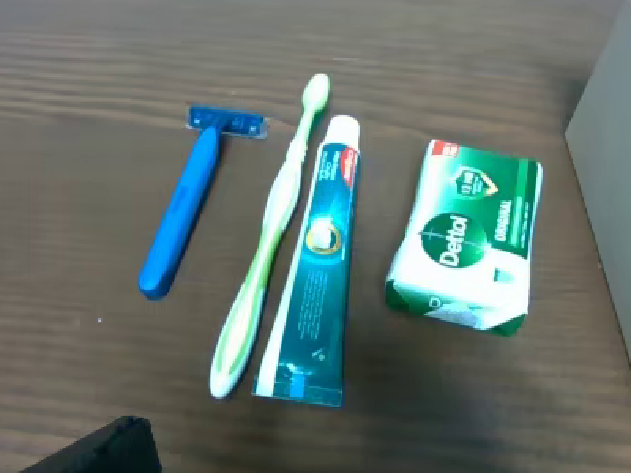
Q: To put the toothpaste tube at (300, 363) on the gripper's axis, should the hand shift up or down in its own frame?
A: To aim directly at the toothpaste tube at (300, 363), the end effector must shift, in its own frame, down.
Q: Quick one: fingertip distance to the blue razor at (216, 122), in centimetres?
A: Roughly 22.7 cm.
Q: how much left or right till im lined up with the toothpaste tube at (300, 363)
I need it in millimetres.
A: Probably 33 mm to the left.
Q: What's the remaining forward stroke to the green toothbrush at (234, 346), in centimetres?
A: 9.5 cm more.
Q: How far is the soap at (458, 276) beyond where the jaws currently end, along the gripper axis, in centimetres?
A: Roughly 10.9 cm.
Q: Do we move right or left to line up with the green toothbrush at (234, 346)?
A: Left, judging by the image.
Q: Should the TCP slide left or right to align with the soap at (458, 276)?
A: Right for the soap at (458, 276).
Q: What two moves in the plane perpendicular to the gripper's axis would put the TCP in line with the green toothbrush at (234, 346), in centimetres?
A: Move 6.0 cm to the left and 4.7 cm down.
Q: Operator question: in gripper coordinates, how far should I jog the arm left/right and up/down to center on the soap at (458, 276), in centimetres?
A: The in-plane displacement from the gripper axis to the soap at (458, 276) amounts to 2.9 cm to the right and 2.3 cm down.
